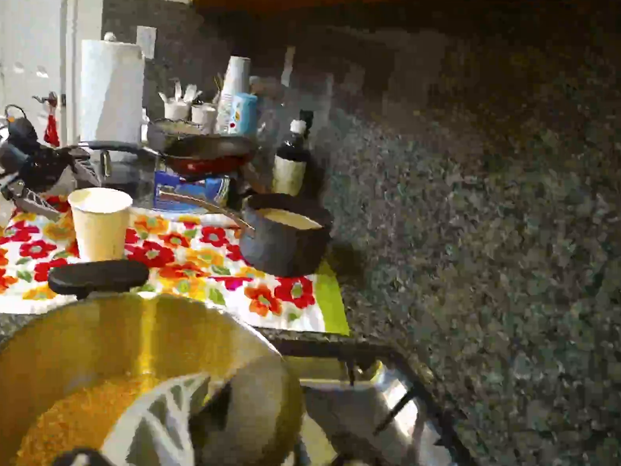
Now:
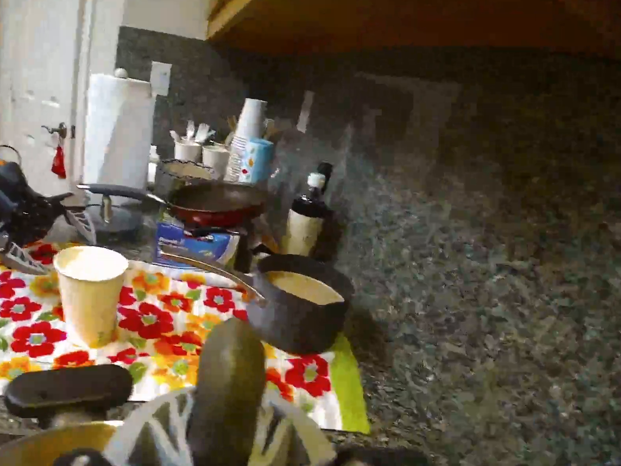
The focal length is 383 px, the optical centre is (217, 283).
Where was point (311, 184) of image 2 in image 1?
[294, 130]
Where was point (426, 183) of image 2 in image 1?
[396, 122]
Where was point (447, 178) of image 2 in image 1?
[411, 113]
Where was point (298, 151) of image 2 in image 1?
[283, 106]
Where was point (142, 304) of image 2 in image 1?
[145, 242]
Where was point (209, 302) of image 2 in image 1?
[204, 239]
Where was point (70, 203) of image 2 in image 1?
[76, 153]
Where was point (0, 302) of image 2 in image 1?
[19, 245]
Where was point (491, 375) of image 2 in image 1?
[451, 277]
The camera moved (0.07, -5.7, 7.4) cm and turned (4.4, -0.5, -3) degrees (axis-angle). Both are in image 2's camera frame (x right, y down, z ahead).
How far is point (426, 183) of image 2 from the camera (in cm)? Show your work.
In image 1: (396, 122)
Lens distortion: too large to triangulate
Depth by eye ≈ 54.0 cm
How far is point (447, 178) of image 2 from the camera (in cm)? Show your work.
In image 1: (411, 113)
Lens distortion: too large to triangulate
Depth by eye ≈ 49.3 cm
